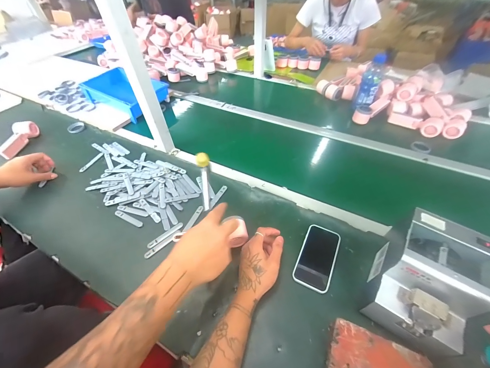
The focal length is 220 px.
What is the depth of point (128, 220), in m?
0.575
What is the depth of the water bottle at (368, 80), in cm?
84.0
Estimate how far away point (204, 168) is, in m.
0.423
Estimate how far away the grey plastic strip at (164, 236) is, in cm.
54.2
